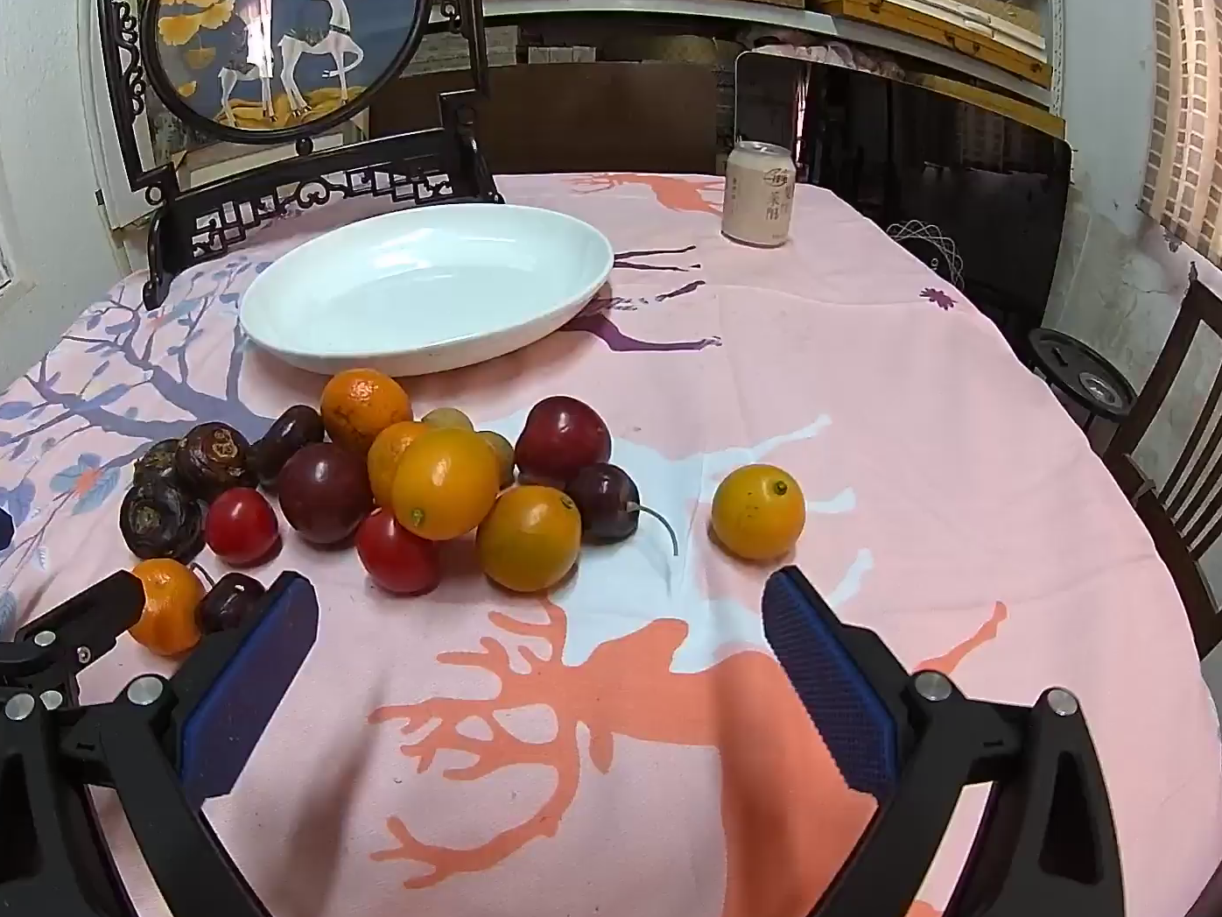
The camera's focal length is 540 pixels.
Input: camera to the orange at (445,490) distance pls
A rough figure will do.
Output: about 16 cm
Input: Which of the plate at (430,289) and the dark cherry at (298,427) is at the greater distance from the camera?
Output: the plate
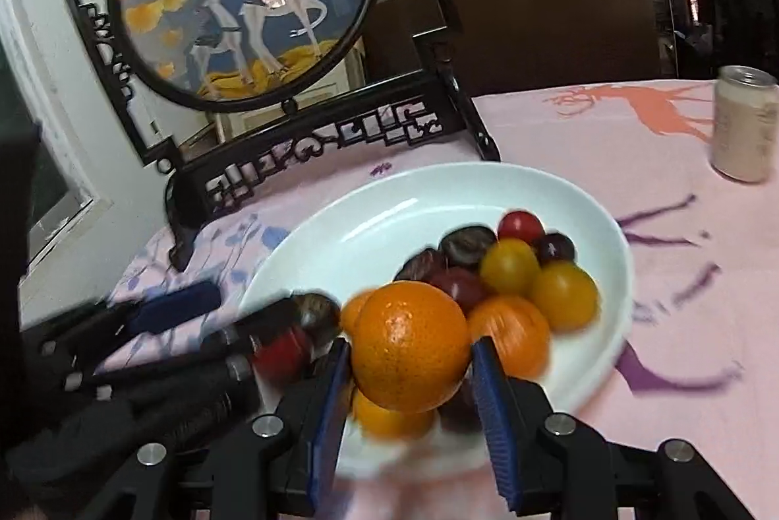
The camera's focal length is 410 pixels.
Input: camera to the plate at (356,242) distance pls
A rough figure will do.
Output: about 33 cm
